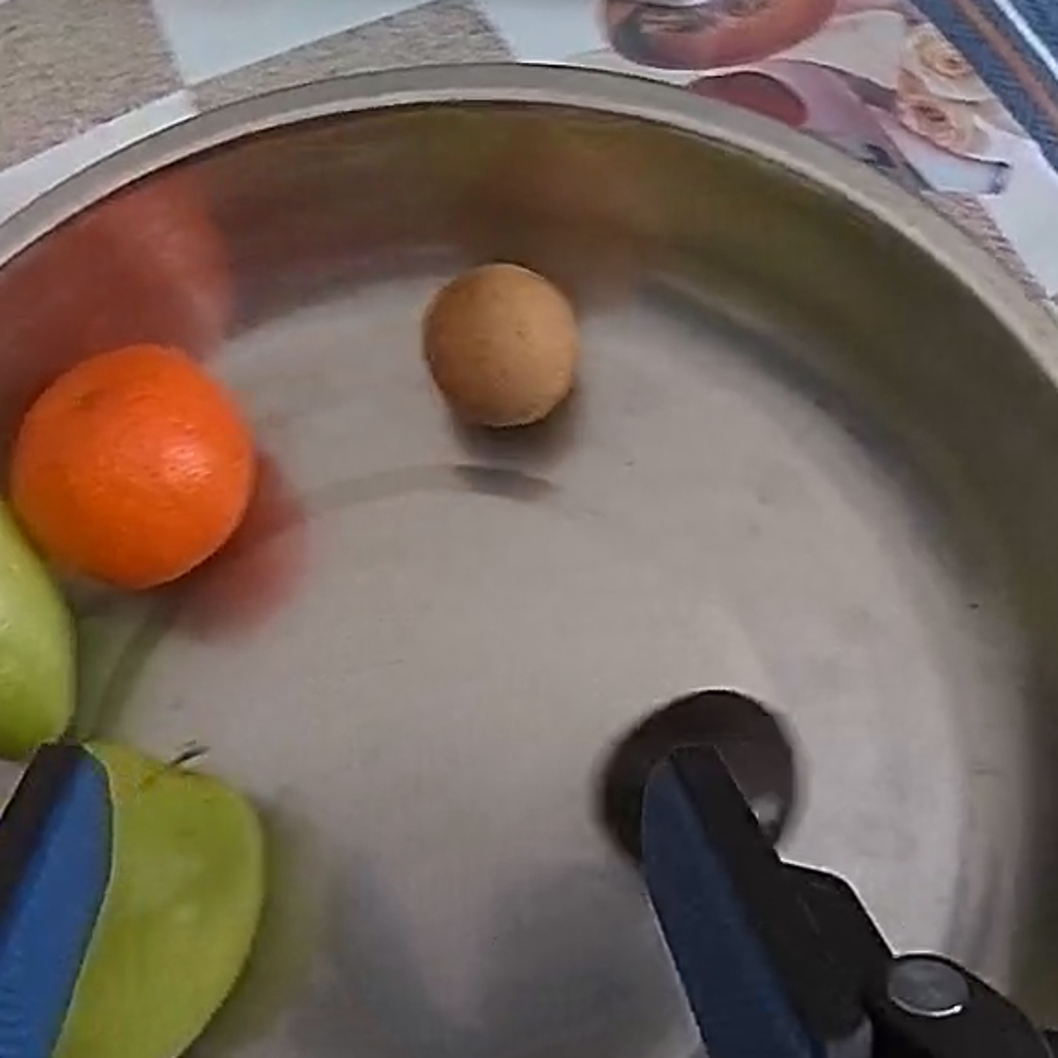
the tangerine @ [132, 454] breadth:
0.04m
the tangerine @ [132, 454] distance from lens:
0.17m
